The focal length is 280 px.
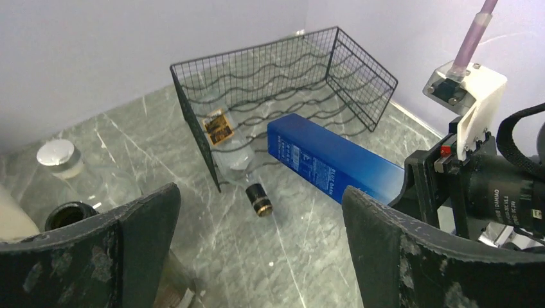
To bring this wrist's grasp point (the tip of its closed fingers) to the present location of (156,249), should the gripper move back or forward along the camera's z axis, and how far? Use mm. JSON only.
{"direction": "back", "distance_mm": 33}

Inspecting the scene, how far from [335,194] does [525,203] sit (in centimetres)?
18.9

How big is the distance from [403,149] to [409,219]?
56.1 centimetres

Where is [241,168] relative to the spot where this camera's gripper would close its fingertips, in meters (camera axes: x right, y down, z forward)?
(-0.048, 0.005, 0.346)

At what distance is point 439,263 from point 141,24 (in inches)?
24.81

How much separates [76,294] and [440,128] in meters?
0.759

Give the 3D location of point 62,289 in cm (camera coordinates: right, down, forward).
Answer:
(-4.8, 3.1, 6.3)

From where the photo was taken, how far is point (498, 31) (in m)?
0.501

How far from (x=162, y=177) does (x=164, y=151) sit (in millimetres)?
62

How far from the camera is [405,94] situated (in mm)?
710

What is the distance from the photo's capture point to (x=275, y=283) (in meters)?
0.430

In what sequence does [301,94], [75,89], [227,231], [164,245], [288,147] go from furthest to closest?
1. [301,94]
2. [75,89]
3. [227,231]
4. [288,147]
5. [164,245]

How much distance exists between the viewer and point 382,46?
2.276 ft

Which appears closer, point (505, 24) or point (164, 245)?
point (164, 245)

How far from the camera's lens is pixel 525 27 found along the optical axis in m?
0.472

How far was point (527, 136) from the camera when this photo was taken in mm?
549

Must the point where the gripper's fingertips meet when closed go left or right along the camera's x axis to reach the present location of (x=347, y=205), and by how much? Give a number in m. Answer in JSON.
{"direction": "right", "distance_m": 0.044}

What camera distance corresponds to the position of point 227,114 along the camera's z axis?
0.521 metres

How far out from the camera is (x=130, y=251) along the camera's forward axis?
0.309 ft

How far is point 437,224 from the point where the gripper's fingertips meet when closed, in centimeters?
17.6

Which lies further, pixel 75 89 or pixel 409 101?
pixel 409 101

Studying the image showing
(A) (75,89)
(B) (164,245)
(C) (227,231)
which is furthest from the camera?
(A) (75,89)

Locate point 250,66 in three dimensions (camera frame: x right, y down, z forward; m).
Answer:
(-0.057, -0.237, 0.734)

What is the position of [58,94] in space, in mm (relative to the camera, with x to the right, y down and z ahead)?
(-411, -118, 529)

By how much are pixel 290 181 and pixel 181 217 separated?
21.0 centimetres

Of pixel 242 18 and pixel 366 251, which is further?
pixel 242 18

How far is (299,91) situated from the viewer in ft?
2.272
